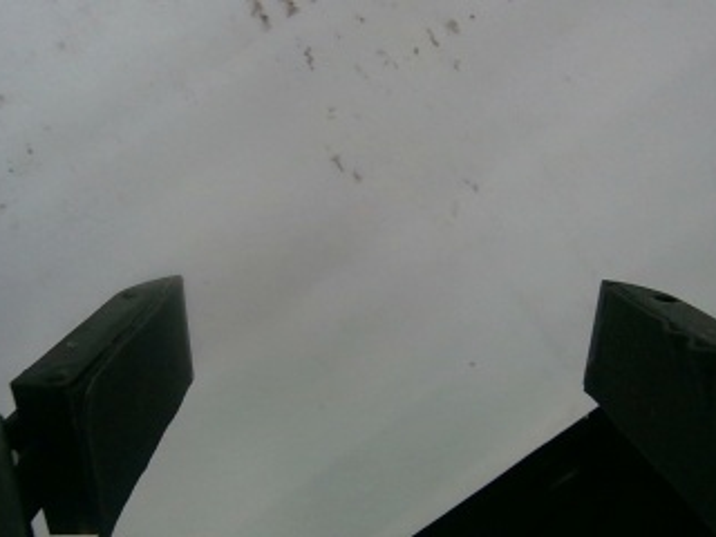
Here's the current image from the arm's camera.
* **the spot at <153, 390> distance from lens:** 81 mm
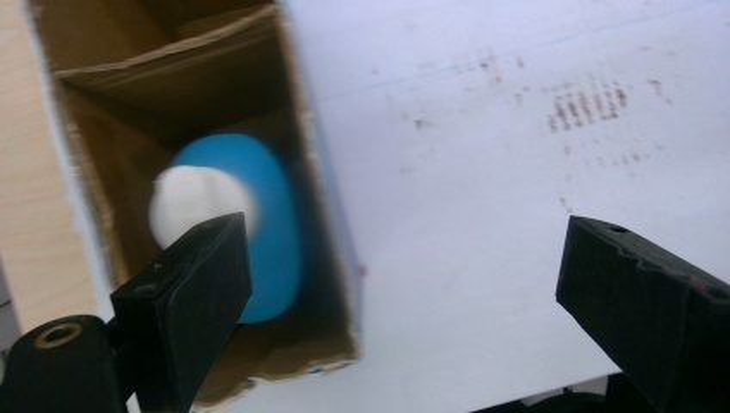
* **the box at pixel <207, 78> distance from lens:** 195 mm
